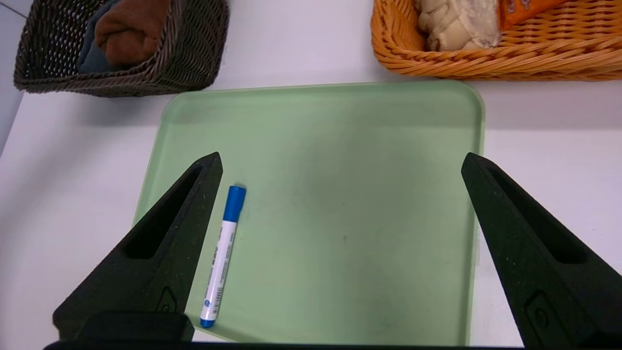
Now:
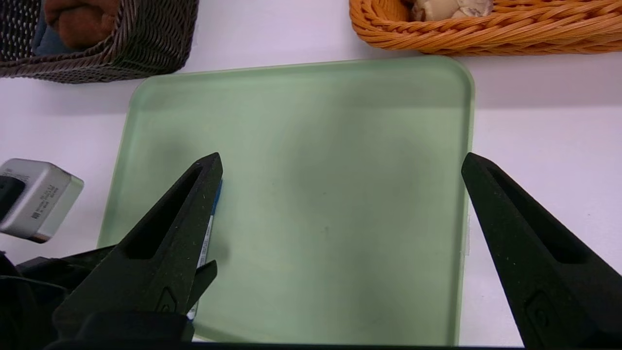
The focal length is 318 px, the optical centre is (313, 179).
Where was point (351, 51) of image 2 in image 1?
[371, 74]
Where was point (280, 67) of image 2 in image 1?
[303, 87]
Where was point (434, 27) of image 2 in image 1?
[448, 57]
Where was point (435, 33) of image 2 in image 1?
[449, 62]
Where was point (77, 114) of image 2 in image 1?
[111, 125]
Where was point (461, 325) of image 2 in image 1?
[472, 331]
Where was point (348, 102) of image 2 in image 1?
[366, 121]
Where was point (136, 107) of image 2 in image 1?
[167, 120]
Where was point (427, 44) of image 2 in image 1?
[441, 72]
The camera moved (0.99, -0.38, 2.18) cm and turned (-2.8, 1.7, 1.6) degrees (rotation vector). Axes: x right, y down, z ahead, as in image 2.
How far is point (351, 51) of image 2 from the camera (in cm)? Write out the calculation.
Match in image 1: (371, 74)
Lens distortion: small
Corrected for the turn = (371, 74) rotated by (2.8, -1.7, -1.6) degrees = (359, 56)
Parallax in x = 359 - 351 = 8 px, too small to triangulate
Estimated depth ≈ 31.4 cm
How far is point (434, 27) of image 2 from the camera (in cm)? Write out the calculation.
Match in image 1: (448, 57)
Lens distortion: small
Corrected for the turn = (448, 57) rotated by (2.8, -1.7, -1.6) degrees = (436, 37)
Parallax in y = 37 - 27 = 10 px
Pixels from centre = 37 - 179 = -142 px
Depth = (focal length · move down - pixels from centre · move ahead) / parallax = (318 · (-0.38) - (-142) · 2.18) / 10 = (-120.84 - (-309.56)) / 10 = 188.72 / 10 = 18.9 cm
